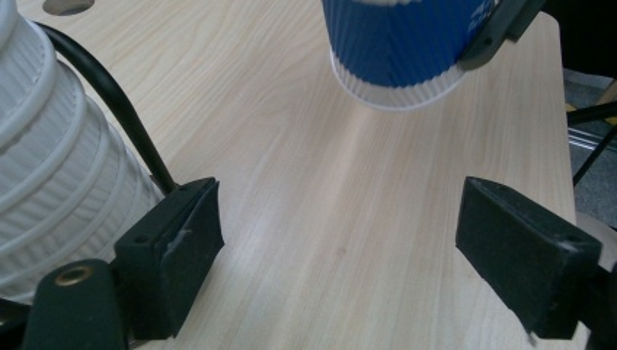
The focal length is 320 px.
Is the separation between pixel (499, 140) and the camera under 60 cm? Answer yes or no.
Yes.

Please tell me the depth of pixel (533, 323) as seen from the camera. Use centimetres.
Looks like 6.4 cm.

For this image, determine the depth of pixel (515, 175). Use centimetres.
Approximately 24.9 cm.

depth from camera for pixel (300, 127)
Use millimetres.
Approximately 264 mm.

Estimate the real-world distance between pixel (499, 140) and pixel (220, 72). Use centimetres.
That's roughly 25.7 cm.

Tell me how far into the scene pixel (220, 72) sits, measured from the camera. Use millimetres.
Its depth is about 296 mm.

